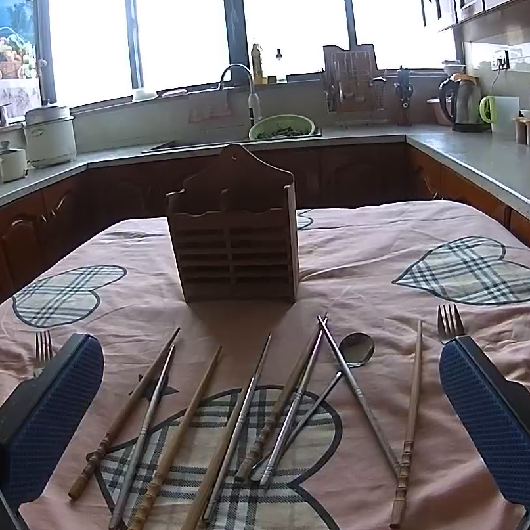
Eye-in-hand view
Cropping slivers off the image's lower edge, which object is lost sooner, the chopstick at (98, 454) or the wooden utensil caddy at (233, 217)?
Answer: the chopstick
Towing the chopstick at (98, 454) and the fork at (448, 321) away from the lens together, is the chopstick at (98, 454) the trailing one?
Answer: yes
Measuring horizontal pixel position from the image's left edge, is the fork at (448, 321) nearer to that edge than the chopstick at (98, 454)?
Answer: no
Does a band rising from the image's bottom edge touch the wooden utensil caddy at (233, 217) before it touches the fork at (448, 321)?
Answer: no
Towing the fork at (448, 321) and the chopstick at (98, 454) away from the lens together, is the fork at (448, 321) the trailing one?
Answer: no
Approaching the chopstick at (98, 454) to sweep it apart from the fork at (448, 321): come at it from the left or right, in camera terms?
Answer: right
